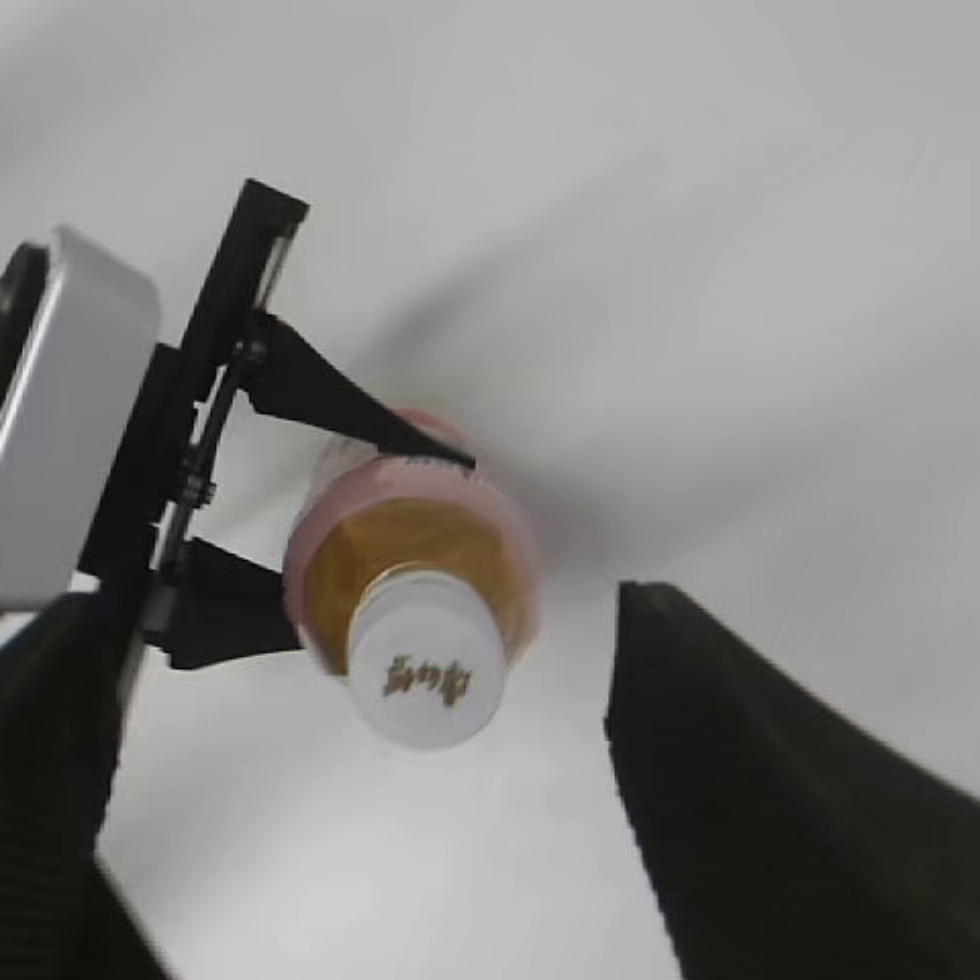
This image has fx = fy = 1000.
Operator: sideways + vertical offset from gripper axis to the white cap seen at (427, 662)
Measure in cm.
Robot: 1.3 cm to the right / 4.4 cm down
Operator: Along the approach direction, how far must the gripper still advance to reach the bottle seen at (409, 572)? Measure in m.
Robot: 0.087 m
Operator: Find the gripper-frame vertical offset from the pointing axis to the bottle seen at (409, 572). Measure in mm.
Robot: 41 mm down
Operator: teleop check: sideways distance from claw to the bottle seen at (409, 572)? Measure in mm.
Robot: 11 mm to the right
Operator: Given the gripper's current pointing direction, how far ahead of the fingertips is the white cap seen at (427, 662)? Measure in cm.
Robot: 6.0 cm
